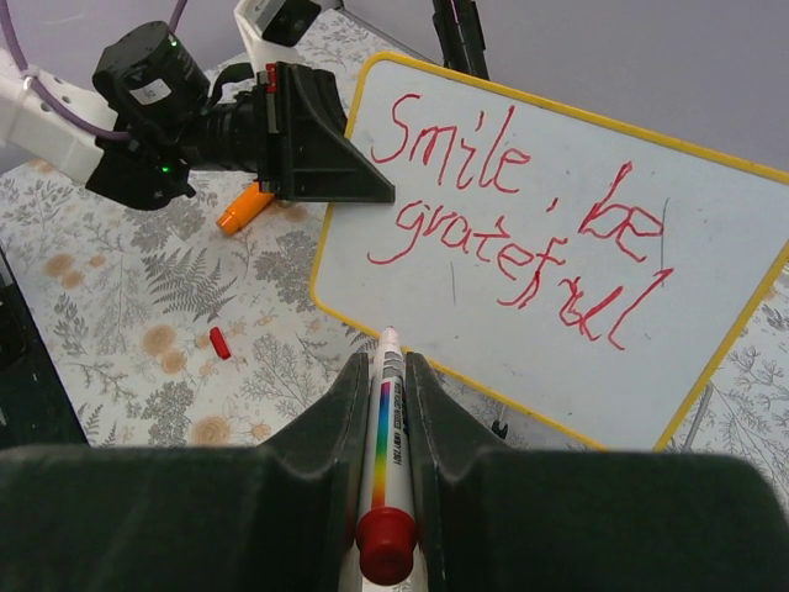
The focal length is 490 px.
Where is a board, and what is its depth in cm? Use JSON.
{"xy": [576, 259], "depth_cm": 32.4}
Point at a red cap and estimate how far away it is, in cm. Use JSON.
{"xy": [387, 529], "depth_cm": 7.9}
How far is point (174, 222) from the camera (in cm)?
68.1
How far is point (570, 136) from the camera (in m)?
0.31
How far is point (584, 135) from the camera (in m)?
0.31
